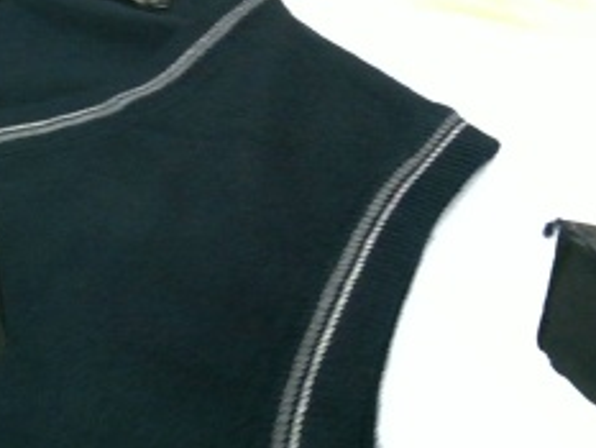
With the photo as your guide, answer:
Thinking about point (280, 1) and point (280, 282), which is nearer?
point (280, 282)

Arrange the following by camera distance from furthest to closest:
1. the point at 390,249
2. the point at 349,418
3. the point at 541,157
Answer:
the point at 541,157 → the point at 390,249 → the point at 349,418

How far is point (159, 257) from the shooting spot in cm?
19.0

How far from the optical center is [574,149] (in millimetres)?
235

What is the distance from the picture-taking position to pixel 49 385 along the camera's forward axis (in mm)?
163

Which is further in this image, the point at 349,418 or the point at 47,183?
the point at 47,183

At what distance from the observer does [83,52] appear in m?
0.256

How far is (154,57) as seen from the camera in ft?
0.815

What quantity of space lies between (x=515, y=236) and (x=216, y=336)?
0.111 m

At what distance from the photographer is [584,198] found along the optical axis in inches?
8.66

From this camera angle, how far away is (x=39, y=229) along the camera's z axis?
0.194 m

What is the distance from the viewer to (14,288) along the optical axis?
18.1 centimetres

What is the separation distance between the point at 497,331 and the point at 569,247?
100 mm

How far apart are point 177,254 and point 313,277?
4.7cm

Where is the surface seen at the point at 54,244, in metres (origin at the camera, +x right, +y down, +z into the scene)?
(-0.088, 0.008, 0.191)

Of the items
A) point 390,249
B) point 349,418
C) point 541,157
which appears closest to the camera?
point 349,418

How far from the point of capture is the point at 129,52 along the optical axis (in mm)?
256

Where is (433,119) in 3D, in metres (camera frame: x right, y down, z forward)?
(0.053, -0.042, 0.229)

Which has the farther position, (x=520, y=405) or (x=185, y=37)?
(x=185, y=37)

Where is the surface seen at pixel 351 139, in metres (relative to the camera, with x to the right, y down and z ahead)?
(0.020, -0.033, 0.222)

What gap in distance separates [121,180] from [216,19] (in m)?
0.098

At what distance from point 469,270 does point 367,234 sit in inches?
1.43

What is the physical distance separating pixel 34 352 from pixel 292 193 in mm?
103
